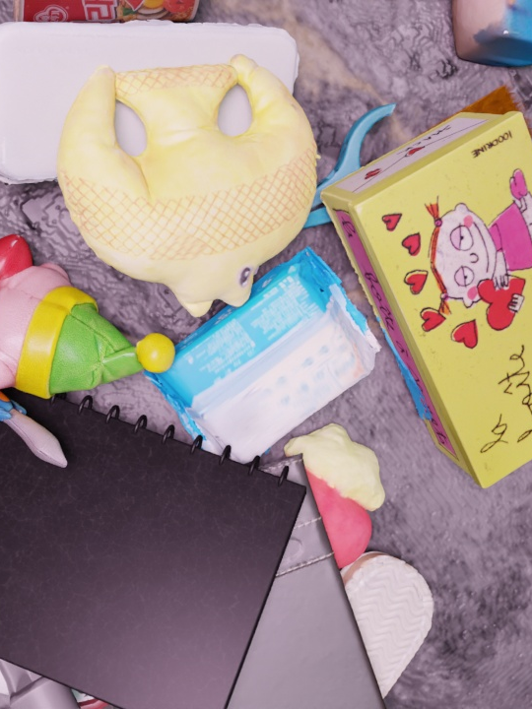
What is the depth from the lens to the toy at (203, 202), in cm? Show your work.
Edges: (57, 179), (318, 179)
Physical size parallel to the image plane: about 15.8 cm
Size in pixels = 318 - 57 = 261 px
Focal length: about 900 px
Depth = focal length * physical size / size in pixels = 900 * 15.8 / 261 = 54.5 cm
